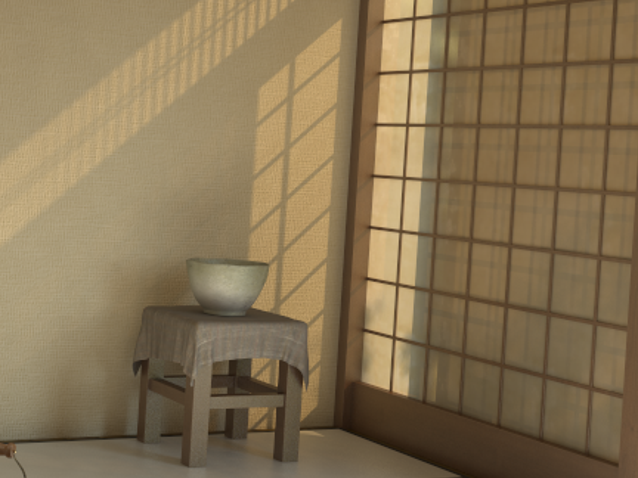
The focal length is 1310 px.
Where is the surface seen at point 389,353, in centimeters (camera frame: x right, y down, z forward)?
(32, 54, 627)

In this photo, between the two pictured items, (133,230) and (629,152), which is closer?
(629,152)

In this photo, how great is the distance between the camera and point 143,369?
18.8 feet

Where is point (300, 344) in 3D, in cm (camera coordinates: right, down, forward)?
(-8, 44, 556)

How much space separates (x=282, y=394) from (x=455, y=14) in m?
1.86

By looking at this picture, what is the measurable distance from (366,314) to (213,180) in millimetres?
1038

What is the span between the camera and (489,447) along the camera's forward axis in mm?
5582

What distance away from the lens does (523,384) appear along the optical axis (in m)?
5.49

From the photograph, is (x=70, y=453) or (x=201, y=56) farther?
(x=201, y=56)

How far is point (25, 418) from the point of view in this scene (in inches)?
222

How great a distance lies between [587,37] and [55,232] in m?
2.36

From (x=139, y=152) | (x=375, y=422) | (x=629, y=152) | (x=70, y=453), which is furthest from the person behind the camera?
(x=375, y=422)

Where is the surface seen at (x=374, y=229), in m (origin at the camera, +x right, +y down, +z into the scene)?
(0.26, -0.05, 6.39)

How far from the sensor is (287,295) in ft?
20.6

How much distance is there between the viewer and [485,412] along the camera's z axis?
5.68 m

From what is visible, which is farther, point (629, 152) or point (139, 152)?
point (139, 152)

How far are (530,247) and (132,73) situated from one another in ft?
6.17

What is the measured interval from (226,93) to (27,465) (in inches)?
76.3

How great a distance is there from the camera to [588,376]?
5179 mm

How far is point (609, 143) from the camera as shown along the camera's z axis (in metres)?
5.10

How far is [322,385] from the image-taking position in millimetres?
6441

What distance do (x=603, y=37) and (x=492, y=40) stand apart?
0.65 m

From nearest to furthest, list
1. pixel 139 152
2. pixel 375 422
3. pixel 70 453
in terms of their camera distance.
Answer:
1. pixel 70 453
2. pixel 139 152
3. pixel 375 422
